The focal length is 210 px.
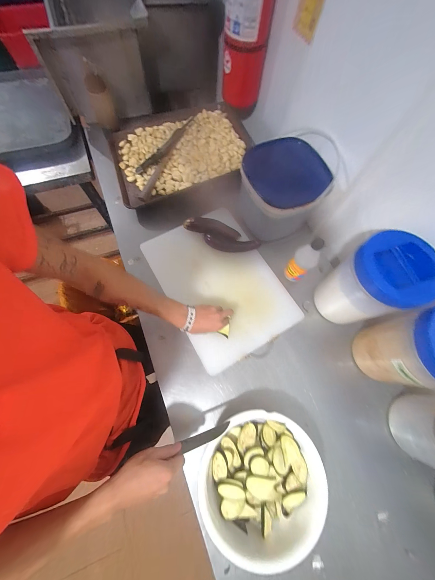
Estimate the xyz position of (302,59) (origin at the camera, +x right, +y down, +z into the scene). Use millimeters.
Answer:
(272, -731, 691)

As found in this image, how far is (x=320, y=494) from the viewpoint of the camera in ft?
1.369

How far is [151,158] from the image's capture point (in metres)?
0.704

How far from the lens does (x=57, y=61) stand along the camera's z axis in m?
0.643

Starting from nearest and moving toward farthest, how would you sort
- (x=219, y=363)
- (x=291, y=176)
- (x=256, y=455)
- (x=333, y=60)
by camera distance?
(x=256, y=455), (x=219, y=363), (x=291, y=176), (x=333, y=60)

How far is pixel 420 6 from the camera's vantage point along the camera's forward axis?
23.73 inches

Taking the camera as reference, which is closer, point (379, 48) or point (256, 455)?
point (256, 455)

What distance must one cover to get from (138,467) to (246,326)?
373mm

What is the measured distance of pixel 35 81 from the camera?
2.788 feet

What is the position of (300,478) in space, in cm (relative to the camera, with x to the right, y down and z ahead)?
(17.4, 39.6, 43.6)

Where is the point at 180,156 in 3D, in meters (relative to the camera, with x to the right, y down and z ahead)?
(-0.119, -0.429, 0.695)

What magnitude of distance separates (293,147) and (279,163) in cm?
4.9

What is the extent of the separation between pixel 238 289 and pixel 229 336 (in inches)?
5.49

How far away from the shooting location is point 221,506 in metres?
0.420

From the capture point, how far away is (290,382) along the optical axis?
0.556m

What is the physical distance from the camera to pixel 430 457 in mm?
448

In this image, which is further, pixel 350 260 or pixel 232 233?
pixel 232 233

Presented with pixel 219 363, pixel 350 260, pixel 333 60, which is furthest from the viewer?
pixel 333 60

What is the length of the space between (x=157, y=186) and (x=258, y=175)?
0.315 metres

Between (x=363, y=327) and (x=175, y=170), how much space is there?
0.744 meters

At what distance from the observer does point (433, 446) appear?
0.435 m

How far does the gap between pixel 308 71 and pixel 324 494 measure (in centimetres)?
118.3
